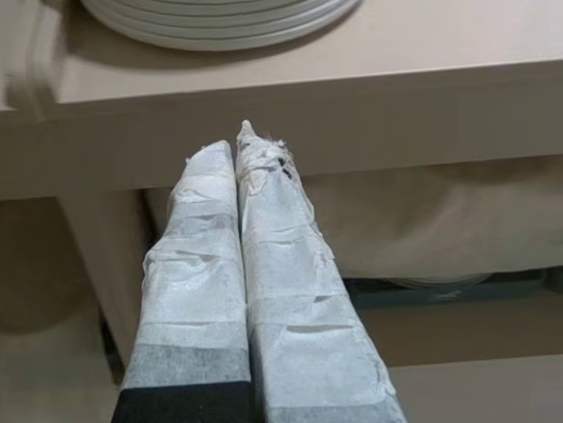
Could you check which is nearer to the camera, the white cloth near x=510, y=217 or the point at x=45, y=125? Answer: point at x=45, y=125
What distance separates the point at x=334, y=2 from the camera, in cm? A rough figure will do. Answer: 39
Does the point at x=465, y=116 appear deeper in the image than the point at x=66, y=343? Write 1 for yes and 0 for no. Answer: 0
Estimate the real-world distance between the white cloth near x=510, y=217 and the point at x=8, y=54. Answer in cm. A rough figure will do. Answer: 57
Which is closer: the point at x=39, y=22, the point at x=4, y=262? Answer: point at x=39, y=22
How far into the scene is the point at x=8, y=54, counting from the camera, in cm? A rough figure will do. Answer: 35
